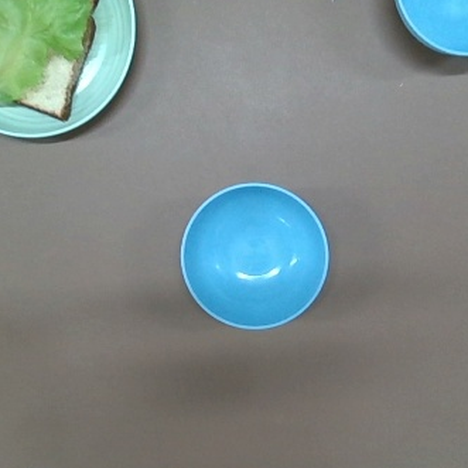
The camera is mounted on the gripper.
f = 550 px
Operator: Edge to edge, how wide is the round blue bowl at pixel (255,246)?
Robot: Around 135mm across.
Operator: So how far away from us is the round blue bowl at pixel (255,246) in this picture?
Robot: 535mm, roughly.
